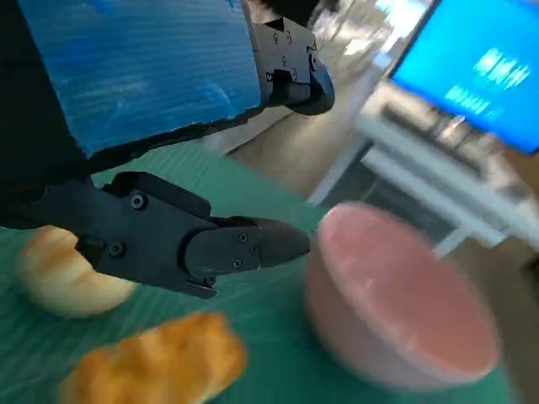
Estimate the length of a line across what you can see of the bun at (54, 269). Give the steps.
Actual span ≈ 7.0 cm
Opposite edges: (24, 246), (108, 310)
Span in the image = √((108 - 24)² + (310 - 246)²) = 106 px
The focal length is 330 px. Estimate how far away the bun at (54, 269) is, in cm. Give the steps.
Depth = focal length · actual span / span in the image = 330 · 7.0 / 106 = 21.8 cm
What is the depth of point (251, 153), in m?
1.829
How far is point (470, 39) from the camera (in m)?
0.976
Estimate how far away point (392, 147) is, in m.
1.014
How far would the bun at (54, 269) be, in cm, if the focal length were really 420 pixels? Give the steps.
Depth = focal length · actual span / span in the image = 420 · 7.0 / 106 = 27.7 cm
